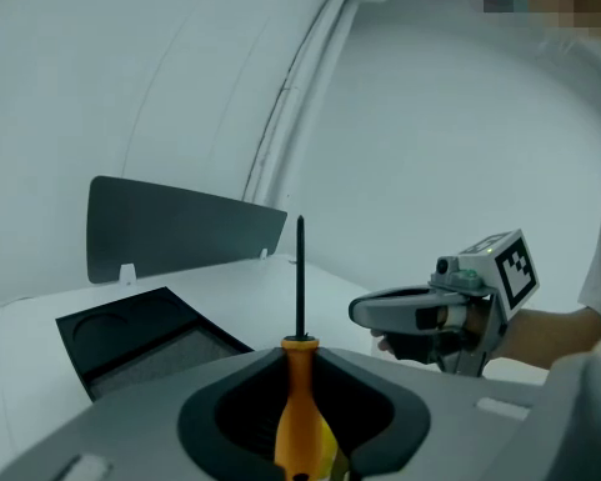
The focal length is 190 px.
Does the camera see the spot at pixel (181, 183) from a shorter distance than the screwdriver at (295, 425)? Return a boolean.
False

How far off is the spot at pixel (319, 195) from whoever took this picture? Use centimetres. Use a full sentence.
The spot at pixel (319, 195) is at a depth of 105.1 centimetres.

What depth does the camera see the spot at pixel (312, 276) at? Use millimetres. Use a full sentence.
The spot at pixel (312, 276) has a depth from the camera of 912 millimetres.

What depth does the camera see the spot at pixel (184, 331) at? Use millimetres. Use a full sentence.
The range from the camera to the spot at pixel (184, 331) is 246 millimetres.

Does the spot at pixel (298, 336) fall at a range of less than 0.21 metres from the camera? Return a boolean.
True

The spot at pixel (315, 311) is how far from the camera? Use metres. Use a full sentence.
The estimated depth of the spot at pixel (315, 311) from the camera is 0.577 metres.

